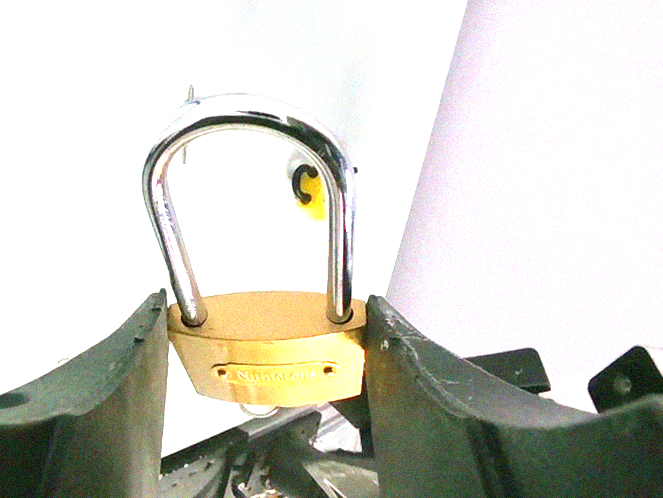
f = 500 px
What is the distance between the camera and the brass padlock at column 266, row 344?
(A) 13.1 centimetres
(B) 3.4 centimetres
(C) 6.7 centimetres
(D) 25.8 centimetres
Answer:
A
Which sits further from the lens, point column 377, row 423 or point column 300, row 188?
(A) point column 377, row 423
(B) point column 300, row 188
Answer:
B
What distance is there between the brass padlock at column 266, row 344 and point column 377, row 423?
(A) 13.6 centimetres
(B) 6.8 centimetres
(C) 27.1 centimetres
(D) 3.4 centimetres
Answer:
D
